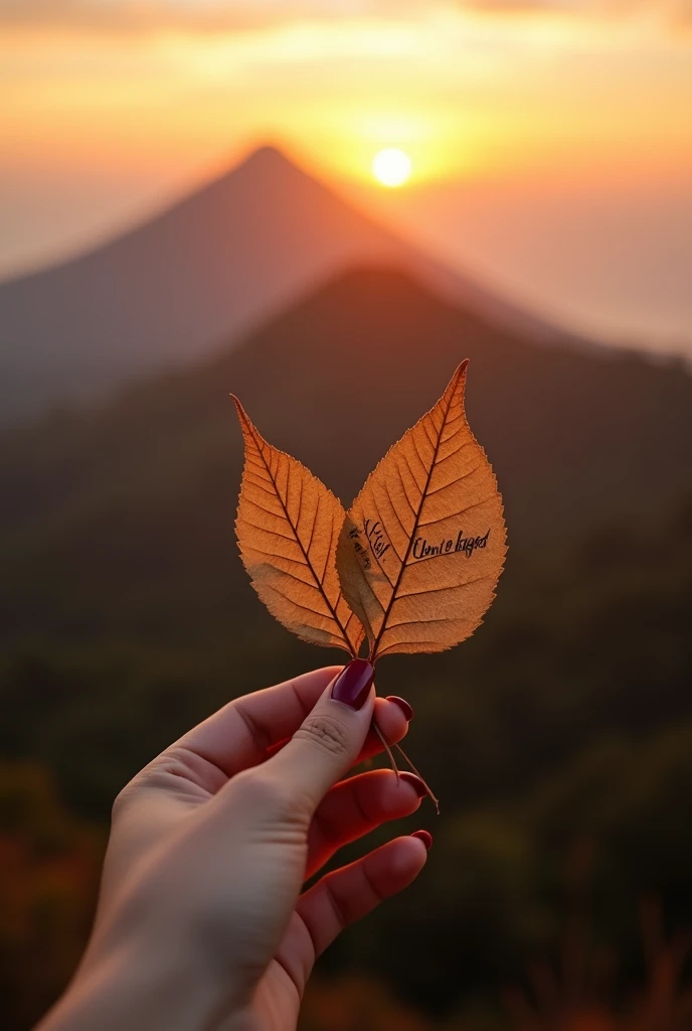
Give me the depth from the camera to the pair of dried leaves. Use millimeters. 488 mm.
